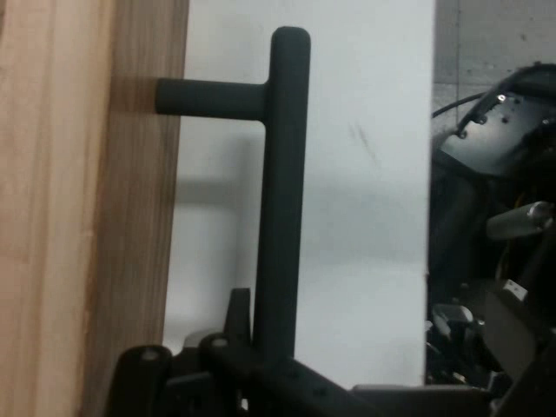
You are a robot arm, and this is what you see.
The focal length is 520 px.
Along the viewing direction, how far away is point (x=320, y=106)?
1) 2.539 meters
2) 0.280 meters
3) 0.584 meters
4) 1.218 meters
2
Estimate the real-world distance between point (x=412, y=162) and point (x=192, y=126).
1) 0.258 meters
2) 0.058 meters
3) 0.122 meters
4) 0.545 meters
3
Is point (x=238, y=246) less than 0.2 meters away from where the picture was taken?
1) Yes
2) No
2
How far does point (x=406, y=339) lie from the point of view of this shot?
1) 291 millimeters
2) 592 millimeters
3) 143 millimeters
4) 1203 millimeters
1
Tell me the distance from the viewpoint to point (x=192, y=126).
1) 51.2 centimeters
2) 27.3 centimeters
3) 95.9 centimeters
2
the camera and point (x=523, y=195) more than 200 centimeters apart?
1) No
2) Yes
1
